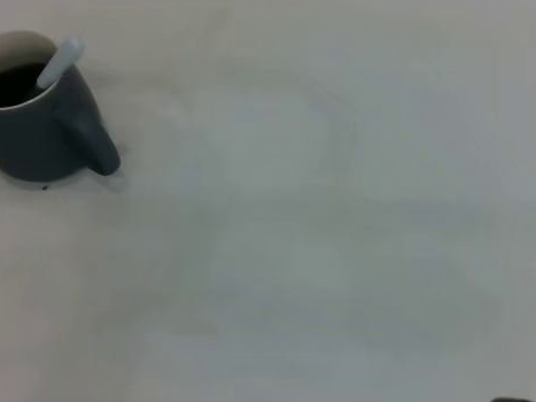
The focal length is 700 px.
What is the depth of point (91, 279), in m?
0.524
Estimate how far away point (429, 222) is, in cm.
55.6
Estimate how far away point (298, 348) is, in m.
0.501
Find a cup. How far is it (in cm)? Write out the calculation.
Pixel: (21, 124)
Edge pixels: (6, 32), (55, 179)
Size in the image = sqrt((55 - 6)^2 + (179 - 32)^2) = 155 px
True size: about 11.3 cm
Depth = focal length * true size / size in the image = 700 * 11.3 / 155 = 51.0 cm
